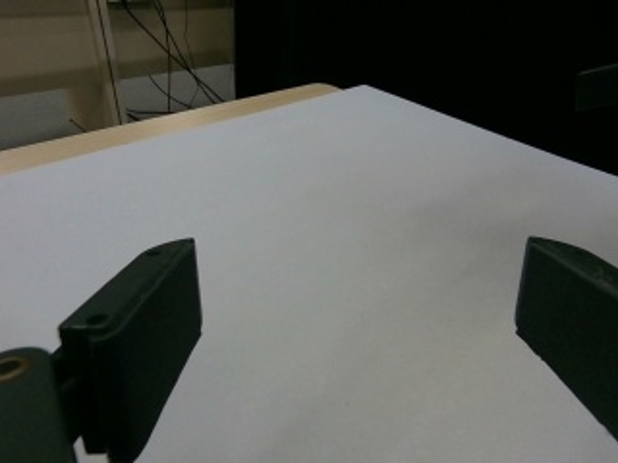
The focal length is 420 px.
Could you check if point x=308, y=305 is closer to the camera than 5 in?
No.
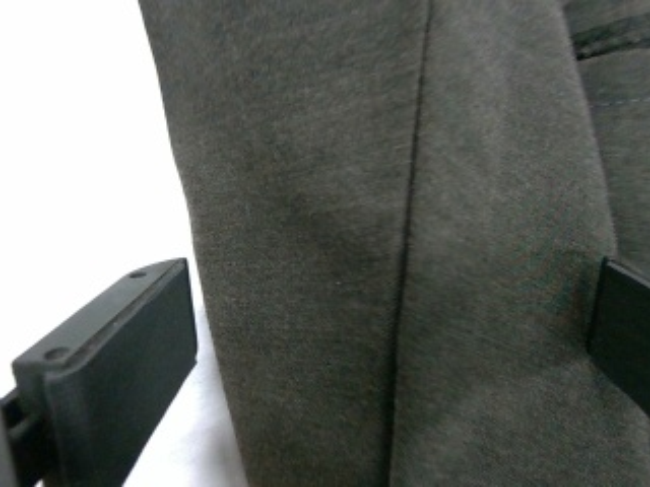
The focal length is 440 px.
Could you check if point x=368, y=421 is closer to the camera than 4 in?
Yes.
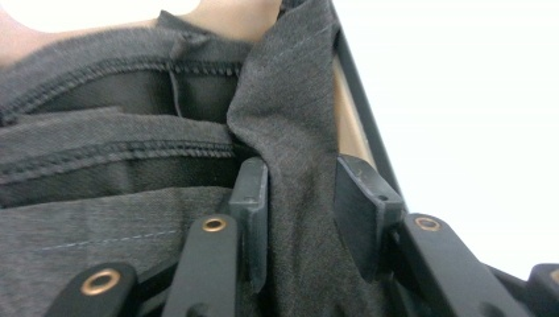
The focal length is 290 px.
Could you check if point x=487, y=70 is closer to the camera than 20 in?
Yes.
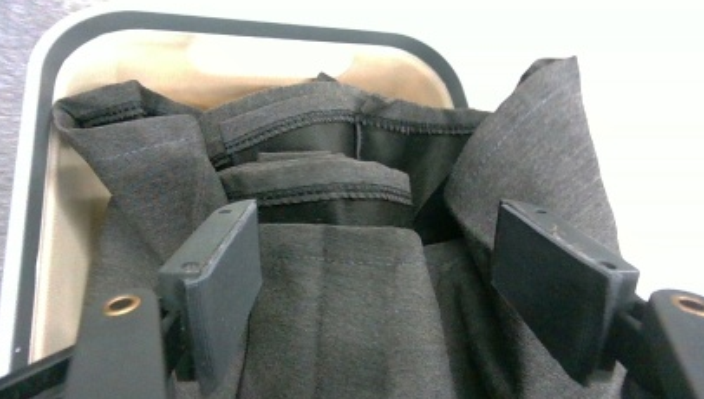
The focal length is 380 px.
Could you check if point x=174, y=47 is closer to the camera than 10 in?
Yes.
